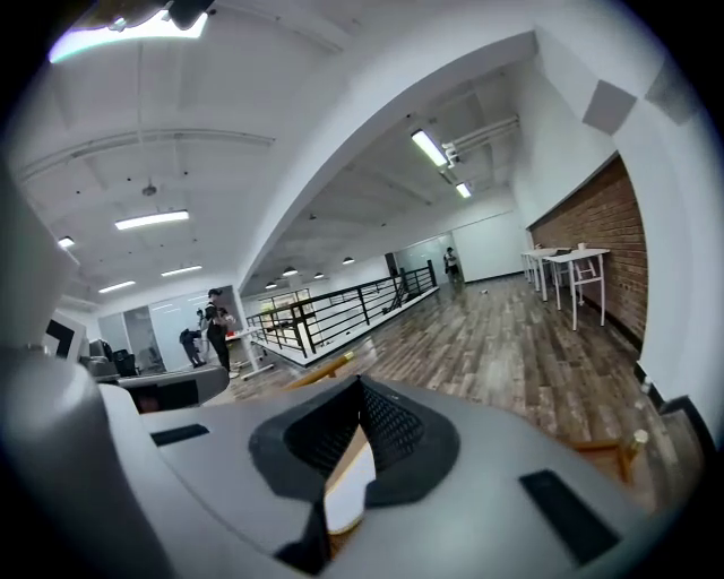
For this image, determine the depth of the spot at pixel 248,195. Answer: 3.0 m
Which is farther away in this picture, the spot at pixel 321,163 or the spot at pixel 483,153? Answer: The spot at pixel 483,153
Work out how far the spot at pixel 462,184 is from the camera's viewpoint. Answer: 3.6 m
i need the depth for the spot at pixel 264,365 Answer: 2.9 m
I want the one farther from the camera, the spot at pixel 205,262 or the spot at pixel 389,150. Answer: The spot at pixel 205,262
